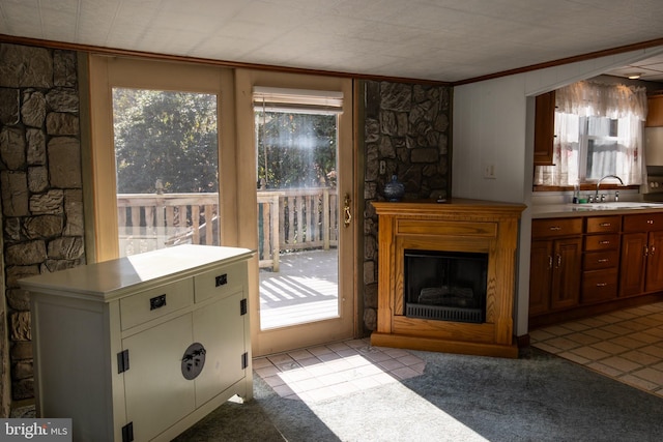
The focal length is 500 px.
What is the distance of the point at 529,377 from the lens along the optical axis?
10.4ft

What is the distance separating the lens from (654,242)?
15.4 feet

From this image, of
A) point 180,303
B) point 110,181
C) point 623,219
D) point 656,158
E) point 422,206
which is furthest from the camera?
point 656,158

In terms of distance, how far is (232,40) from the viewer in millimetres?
2721

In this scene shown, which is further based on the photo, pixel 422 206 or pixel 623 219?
pixel 623 219

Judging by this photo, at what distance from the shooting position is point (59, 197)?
9.28 feet

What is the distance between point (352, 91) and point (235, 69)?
35.4 inches

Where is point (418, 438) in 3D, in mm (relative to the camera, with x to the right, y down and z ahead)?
(428, 1077, 2465)

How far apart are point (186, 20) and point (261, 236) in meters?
1.61

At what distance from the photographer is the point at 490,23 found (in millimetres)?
2424

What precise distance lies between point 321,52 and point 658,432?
8.95ft

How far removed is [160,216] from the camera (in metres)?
3.19

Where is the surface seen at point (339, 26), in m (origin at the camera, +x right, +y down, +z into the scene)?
(0.04, -0.96, 2.45)

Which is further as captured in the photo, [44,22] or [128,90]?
[128,90]

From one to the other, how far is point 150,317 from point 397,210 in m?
2.00

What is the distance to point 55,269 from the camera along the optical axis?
112 inches

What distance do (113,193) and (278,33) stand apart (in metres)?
1.38

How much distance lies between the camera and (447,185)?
420 centimetres

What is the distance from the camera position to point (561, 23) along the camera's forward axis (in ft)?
8.01

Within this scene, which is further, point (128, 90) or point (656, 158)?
point (656, 158)

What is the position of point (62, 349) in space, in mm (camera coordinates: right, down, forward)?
(-1123, 537, 2080)

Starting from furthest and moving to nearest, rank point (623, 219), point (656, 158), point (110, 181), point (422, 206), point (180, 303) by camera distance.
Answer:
point (656, 158) → point (623, 219) → point (422, 206) → point (110, 181) → point (180, 303)

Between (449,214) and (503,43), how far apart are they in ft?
3.94
